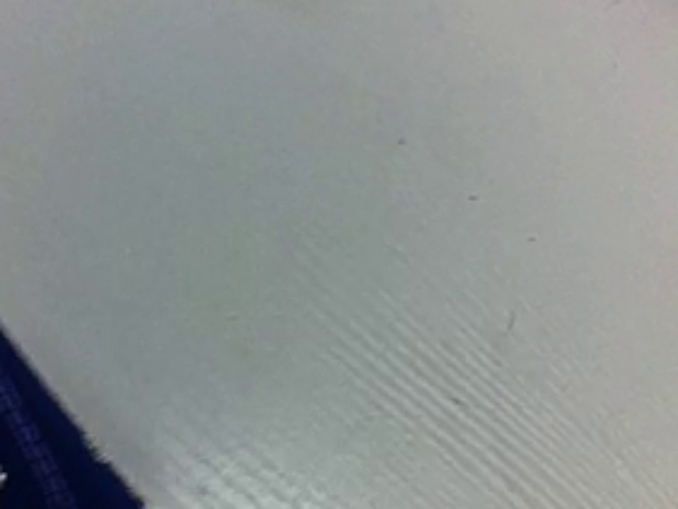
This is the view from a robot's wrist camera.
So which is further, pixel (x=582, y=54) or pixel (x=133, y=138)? pixel (x=582, y=54)
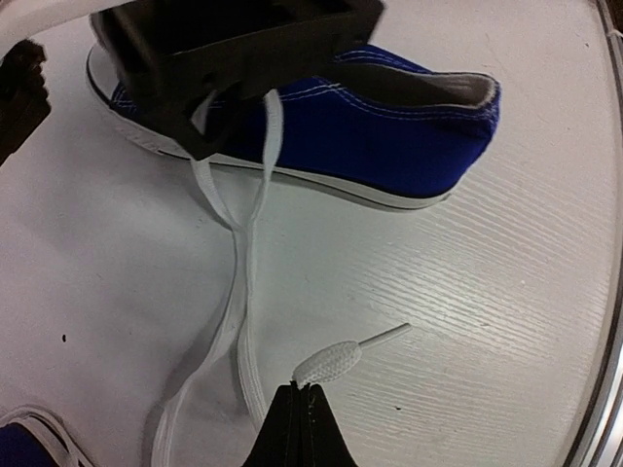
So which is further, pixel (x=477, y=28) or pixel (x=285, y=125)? pixel (x=477, y=28)
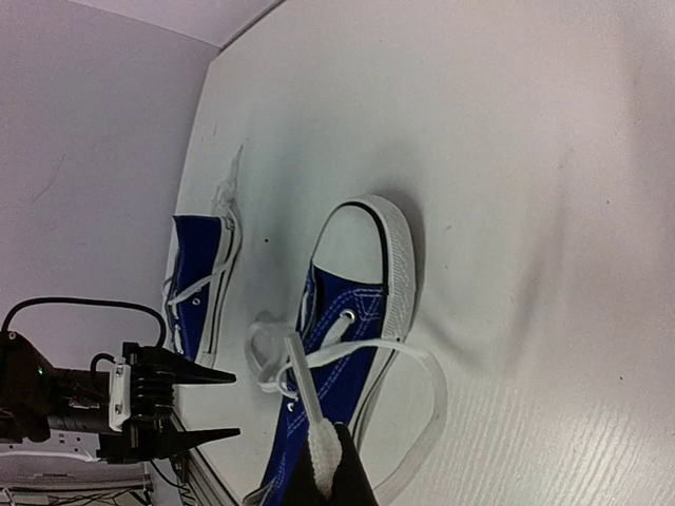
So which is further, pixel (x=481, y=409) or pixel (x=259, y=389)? pixel (x=259, y=389)
